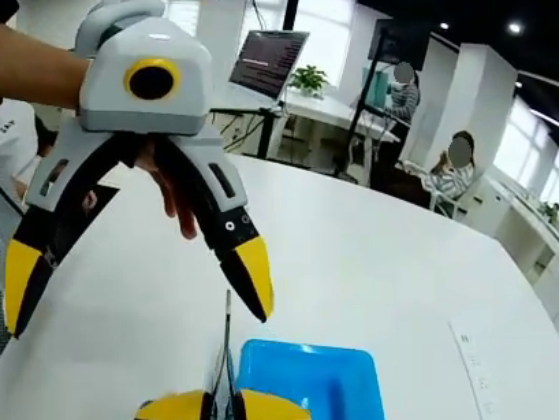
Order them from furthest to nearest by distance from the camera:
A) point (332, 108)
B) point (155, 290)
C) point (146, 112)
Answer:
point (332, 108) → point (155, 290) → point (146, 112)

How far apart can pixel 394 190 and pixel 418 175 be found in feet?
0.918

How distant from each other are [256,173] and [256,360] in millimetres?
480

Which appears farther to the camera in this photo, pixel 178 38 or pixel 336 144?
pixel 336 144

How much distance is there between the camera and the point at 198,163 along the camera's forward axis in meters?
0.176

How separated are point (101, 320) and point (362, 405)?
0.265 m

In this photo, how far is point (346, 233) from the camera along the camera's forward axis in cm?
52.3

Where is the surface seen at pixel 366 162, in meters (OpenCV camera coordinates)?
(0.710, -0.400, 2.249)

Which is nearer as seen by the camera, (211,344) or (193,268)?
(211,344)

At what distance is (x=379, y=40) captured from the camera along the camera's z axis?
1.578 m

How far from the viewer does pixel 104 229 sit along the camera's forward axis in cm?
35.3

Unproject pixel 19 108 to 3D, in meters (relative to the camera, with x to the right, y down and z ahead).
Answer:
(-0.830, -0.404, 0.637)

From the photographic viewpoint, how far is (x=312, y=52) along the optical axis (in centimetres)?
367.4

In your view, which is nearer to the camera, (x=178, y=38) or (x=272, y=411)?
(x=272, y=411)

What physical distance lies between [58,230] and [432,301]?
504mm

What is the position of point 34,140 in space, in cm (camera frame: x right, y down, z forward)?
(-76.1, -27.4, 66.9)

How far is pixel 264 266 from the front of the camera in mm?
172

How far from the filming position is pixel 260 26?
3507 mm

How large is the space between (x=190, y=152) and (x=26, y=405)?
9.85 inches

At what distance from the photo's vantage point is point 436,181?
1918 mm

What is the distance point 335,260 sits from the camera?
44.0 cm

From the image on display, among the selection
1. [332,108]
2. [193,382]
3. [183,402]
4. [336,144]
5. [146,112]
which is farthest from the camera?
[336,144]

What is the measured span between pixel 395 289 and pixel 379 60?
1.734m
